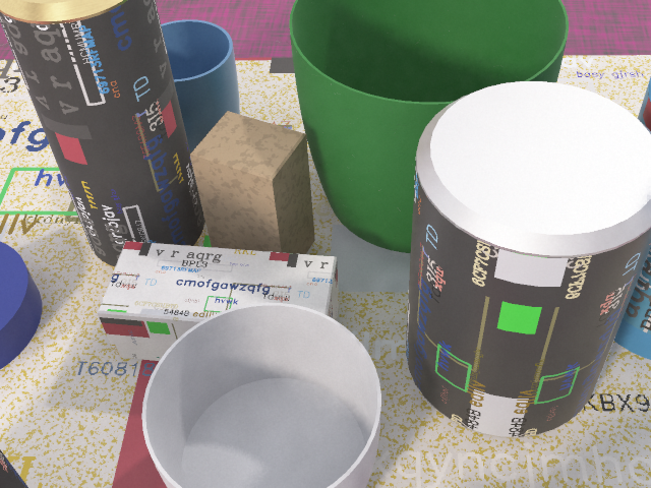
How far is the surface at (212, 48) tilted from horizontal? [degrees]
89°

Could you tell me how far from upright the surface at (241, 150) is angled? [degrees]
90°

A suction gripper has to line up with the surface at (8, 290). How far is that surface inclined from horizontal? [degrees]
0°

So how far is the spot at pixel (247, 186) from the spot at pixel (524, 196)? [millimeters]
120 mm

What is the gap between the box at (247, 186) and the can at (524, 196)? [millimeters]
57 mm

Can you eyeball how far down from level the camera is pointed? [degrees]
49°

